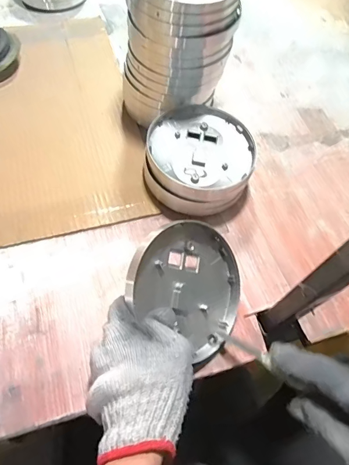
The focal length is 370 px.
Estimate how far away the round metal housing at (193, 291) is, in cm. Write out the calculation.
Edge pixels: (139, 247), (232, 331)
Actual span ≈ 13.1 cm
Span in pixels = sqrt((232 - 139)^2 + (331 - 247)^2) = 125 px
Depth = focal length * actual span / span in pixels = 370 * 13.1 / 125 = 38.8 cm
